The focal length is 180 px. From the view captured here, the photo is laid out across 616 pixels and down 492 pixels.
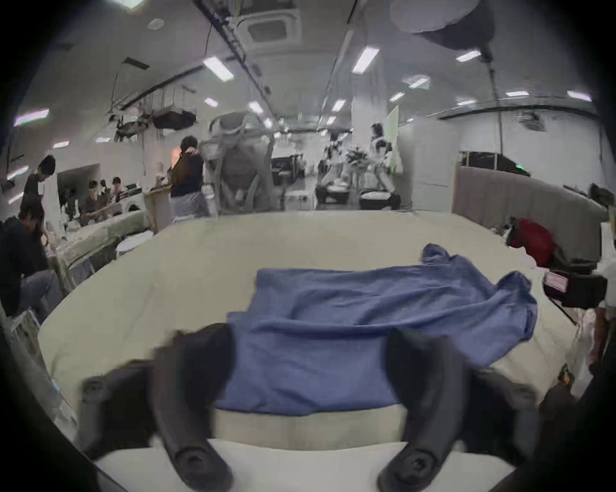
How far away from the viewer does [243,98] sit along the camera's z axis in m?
5.108

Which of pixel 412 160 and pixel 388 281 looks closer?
pixel 388 281

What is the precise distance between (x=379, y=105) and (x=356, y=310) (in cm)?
650.7

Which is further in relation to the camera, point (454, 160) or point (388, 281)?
point (454, 160)

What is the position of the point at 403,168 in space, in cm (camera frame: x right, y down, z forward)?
(182.0, -151.1, 301.0)

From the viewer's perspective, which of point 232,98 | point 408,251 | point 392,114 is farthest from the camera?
point 232,98

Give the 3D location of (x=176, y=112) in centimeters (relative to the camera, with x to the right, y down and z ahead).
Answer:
(-424.4, -433.7, 377.1)

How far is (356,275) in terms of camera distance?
40.7cm

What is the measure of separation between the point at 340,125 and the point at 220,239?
295.58 inches

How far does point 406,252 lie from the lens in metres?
0.530

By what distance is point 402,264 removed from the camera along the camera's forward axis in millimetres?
465

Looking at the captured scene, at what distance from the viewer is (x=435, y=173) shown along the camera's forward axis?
254.1 centimetres

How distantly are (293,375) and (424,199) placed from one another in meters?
3.476

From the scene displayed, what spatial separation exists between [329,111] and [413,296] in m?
7.886

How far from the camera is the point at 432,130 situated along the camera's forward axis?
2209 mm

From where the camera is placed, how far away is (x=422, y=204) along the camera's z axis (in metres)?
2.832

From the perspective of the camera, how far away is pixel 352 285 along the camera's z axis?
381 mm

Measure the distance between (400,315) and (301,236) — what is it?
477 millimetres

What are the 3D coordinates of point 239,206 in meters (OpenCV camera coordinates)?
(-0.471, -0.272, 1.167)

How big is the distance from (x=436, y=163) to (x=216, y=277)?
3.539 m

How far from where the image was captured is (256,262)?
1.675ft

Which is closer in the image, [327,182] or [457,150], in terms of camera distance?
[457,150]

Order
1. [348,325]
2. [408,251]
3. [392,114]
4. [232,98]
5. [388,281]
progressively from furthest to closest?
[232,98] > [392,114] > [408,251] > [388,281] > [348,325]
